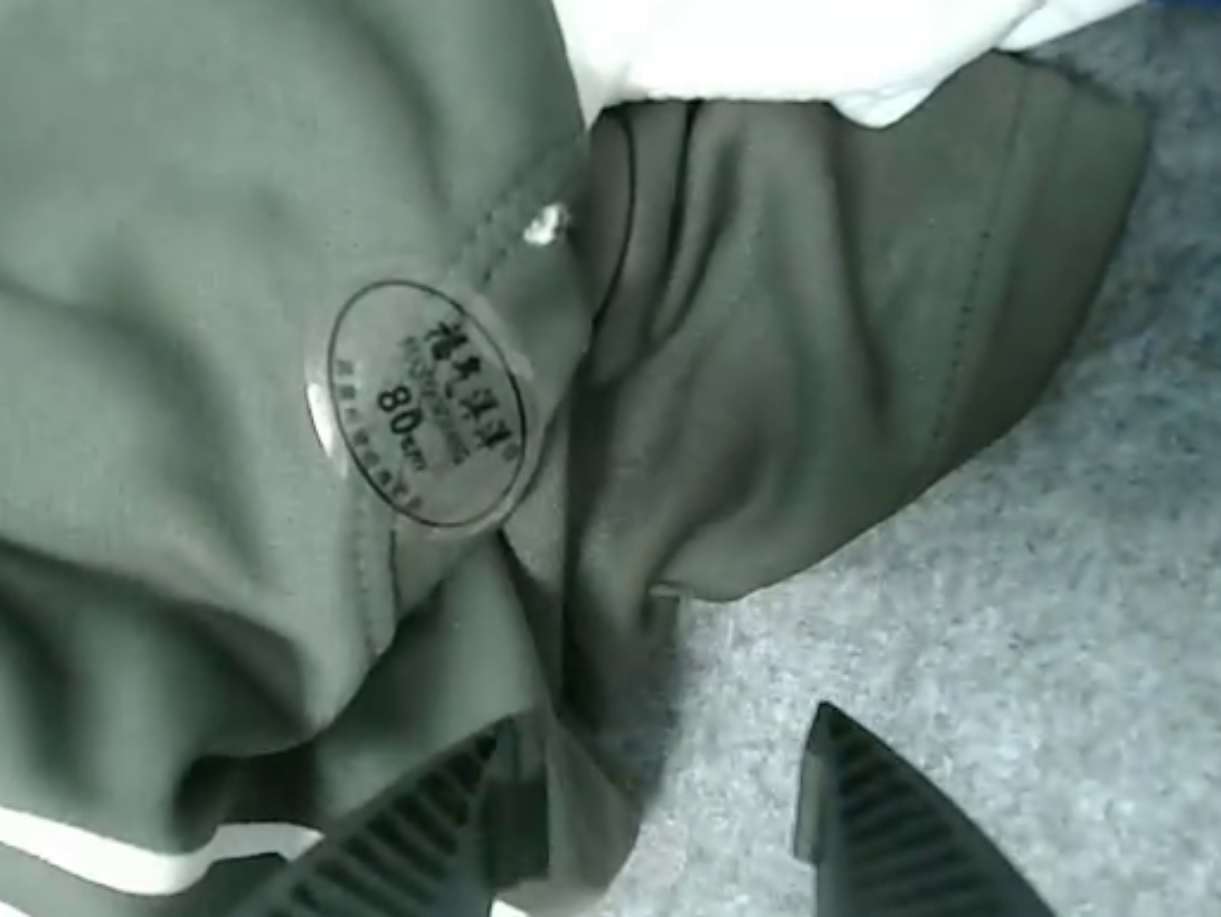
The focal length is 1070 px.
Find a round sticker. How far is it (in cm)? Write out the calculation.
Location: (416, 407)
Edges: (363, 289), (493, 527)
Apparent span = √((493 − 363)² + (527 − 289)²) = 271 px
Physical span ≈ 3.4 cm
Depth = focal length × physical span / apparent span = 1070 × 3.4 / 271 = 13.4 cm
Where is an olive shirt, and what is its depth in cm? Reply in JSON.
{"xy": [162, 348], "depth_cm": 12.2}
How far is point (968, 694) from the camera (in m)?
0.180
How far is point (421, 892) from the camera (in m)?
0.098
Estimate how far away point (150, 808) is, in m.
0.125
